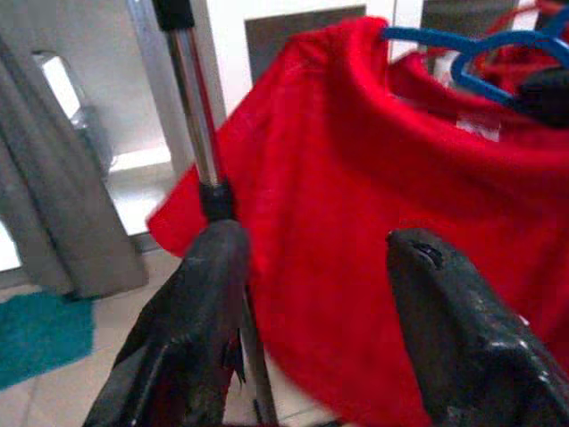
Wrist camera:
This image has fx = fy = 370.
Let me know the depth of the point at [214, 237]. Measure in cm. About 8.7 cm
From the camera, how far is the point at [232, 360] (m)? About 0.080 m
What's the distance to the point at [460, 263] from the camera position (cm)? About 7.3 cm
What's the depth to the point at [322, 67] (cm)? About 28.0 cm
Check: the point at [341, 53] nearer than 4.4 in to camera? Nope
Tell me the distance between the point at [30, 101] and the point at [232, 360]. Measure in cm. About 95.9 cm
